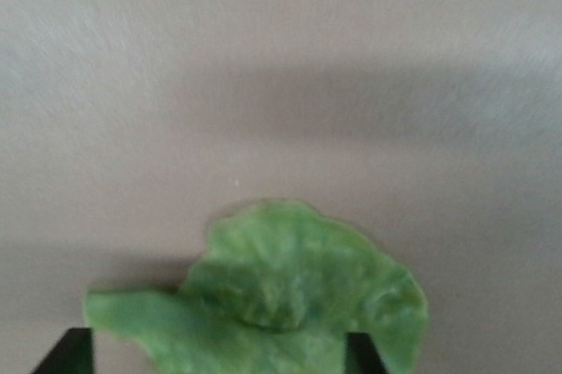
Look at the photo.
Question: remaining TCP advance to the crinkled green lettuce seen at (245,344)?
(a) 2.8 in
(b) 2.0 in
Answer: b

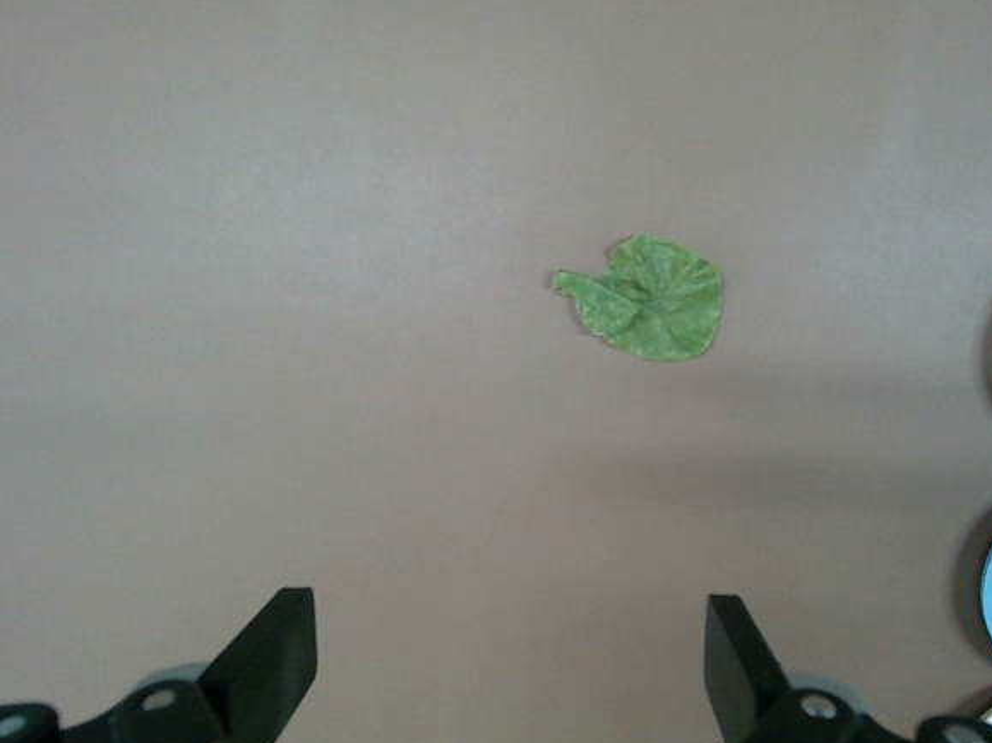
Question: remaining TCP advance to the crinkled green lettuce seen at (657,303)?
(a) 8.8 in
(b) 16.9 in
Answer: b

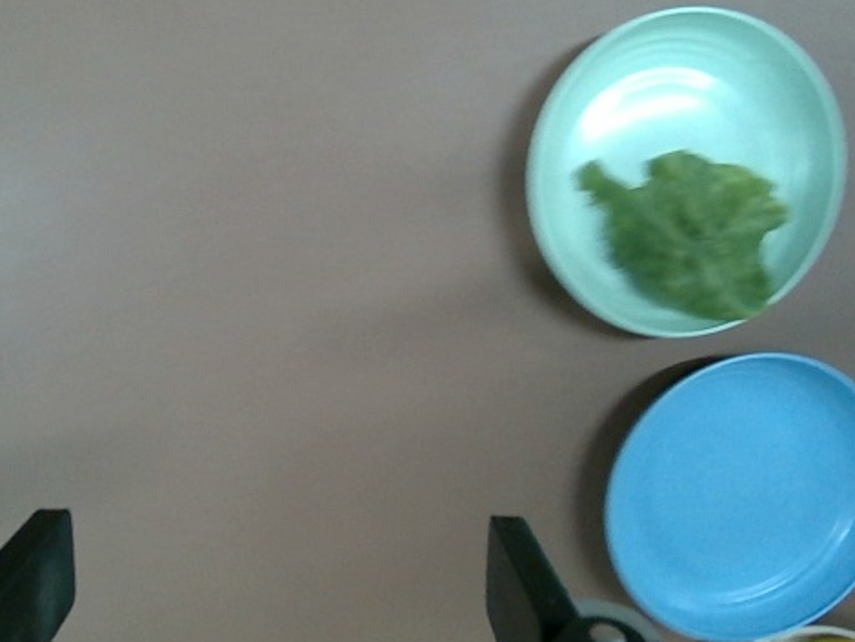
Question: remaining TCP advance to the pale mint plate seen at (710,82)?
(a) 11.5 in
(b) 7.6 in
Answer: a

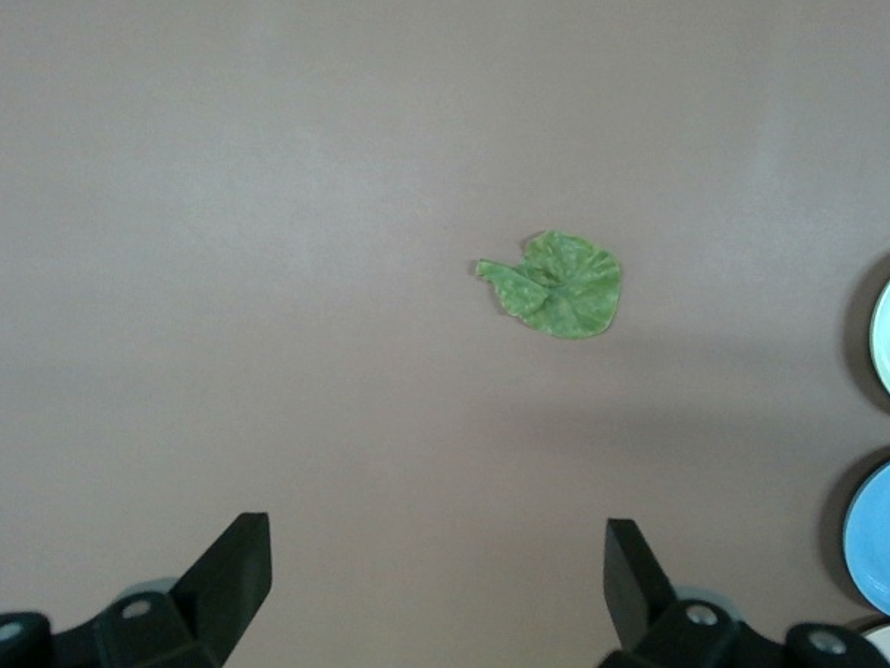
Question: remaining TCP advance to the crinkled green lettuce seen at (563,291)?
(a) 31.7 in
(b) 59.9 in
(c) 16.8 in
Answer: c

